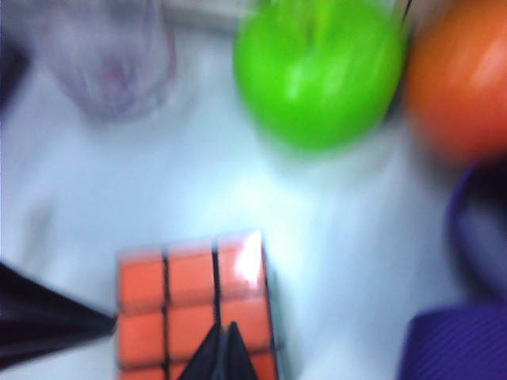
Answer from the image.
how far forward must the claw go to be level with the green apple located at (319, 62) -> 9.7cm
Up or down, and how much, to bring the fingers in line with the green apple located at (319, 62) in the wrist camera picture? -> up by 4.7cm
Check: the green apple located at (319, 62) lies to the left of the end effector? Write 1 for yes and 0 for no. -> 0
